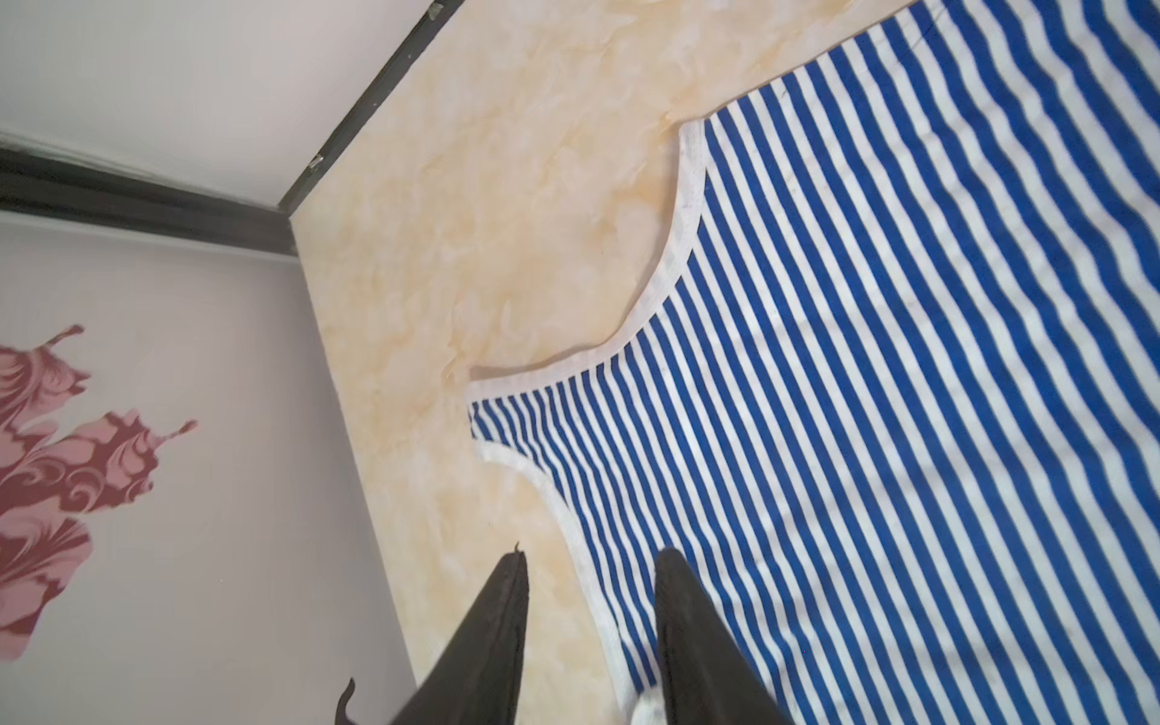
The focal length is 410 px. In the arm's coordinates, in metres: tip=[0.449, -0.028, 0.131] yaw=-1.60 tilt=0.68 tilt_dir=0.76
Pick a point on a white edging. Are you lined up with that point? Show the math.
White edging: pixel (493, 451)
Spot straight below the gripper: (705, 454)
Error right in the picture ≈ -0.137 m
Error up in the picture ≈ -0.014 m
Picture right, in the arm's axes = (cos(yaw), sin(yaw)) = (cos(-1.60), sin(-1.60)) = (-0.029, -1.000)
Picture up, in the arm's axes = (-sin(yaw), cos(yaw)) = (1.000, -0.029)
Move = error right × picture right + error up × picture up = -0.137 × (-0.029, -1.000) + (-0.014) × (1.000, -0.029) = (-0.010, 0.137) m
Goal = tip + move = (0.449, -0.028) + (-0.010, 0.137) = (0.439, 0.109) m
Length of the move = √((-0.010)² + 0.137²) = 0.137 m
Lined up (within 0.02 m)? 0.137 ≥ 0.02, so no
